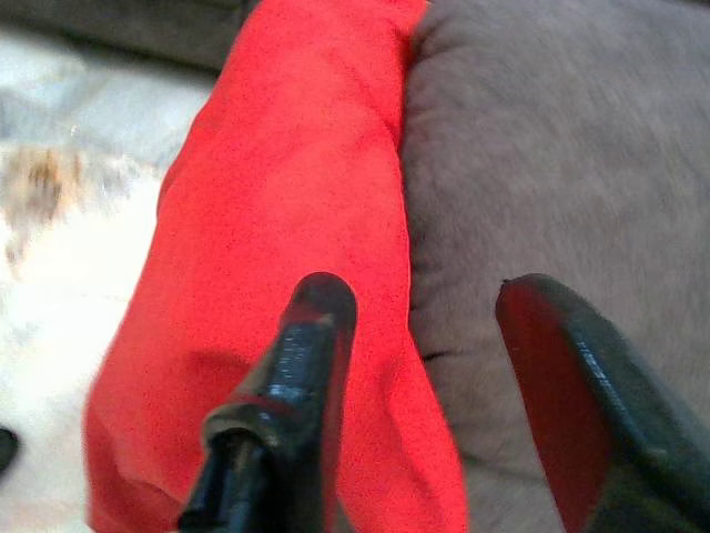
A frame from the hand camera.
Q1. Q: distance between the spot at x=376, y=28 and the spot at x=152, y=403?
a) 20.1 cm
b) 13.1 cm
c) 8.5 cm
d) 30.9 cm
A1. a) 20.1 cm

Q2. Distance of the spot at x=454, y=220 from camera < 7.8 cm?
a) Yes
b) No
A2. b) No

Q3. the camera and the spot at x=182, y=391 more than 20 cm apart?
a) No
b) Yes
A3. a) No

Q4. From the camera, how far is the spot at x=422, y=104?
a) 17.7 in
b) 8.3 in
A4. b) 8.3 in

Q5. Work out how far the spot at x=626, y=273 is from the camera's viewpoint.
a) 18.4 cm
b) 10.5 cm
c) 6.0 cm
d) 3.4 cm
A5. a) 18.4 cm

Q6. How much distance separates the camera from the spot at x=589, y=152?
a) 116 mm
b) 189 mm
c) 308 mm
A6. b) 189 mm

